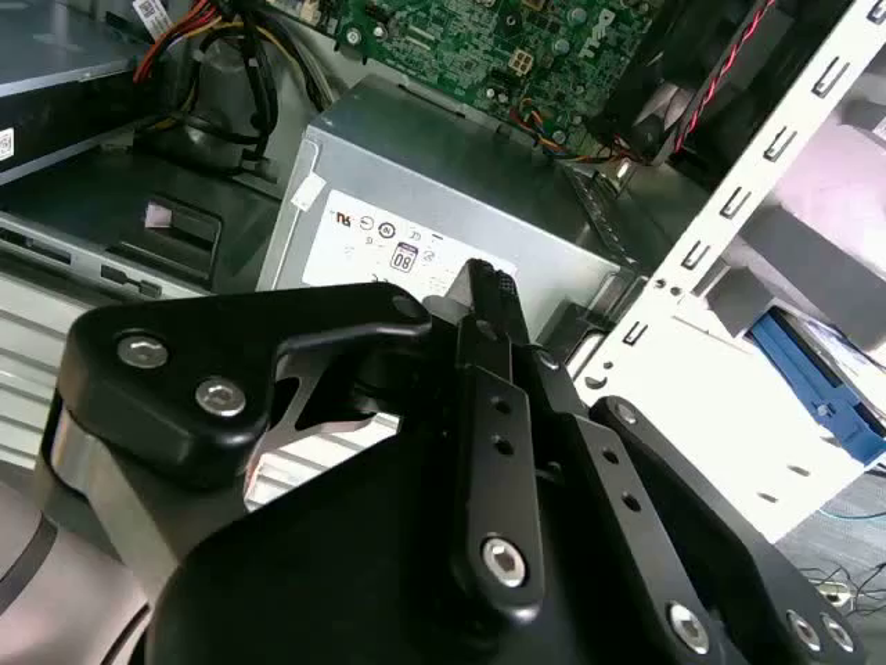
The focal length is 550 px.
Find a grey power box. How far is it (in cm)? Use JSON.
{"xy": [404, 190], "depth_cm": 20.5}
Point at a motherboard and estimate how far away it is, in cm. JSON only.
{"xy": [555, 56], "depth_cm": 30.2}
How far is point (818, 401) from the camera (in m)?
0.29
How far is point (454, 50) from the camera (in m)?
0.30
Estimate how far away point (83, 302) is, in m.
0.22
